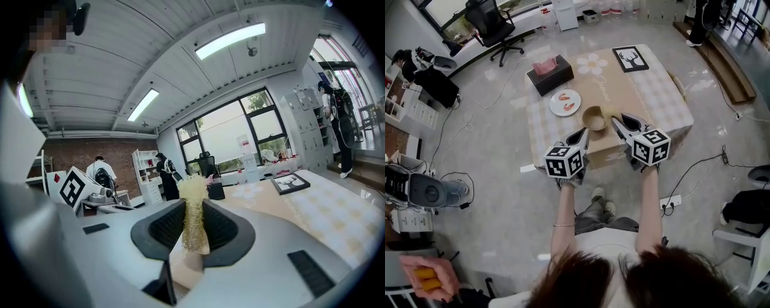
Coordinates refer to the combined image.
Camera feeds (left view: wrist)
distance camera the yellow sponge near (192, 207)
Maybe 3.8in.
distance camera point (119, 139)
Maybe 112.7in.
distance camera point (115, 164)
Maybe 100.5in.
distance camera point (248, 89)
Maybe 86.5in.
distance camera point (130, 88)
Maybe 59.2in.
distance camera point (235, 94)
Maybe 94.8in.
